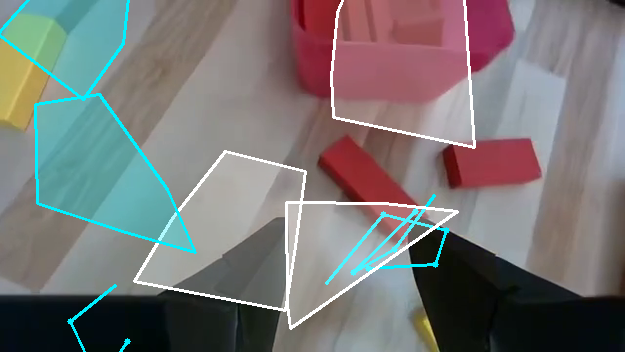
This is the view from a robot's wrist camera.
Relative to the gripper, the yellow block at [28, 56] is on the left.
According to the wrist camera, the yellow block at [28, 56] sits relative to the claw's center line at 2.3 in up.
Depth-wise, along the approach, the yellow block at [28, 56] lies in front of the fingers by 4.6 in.
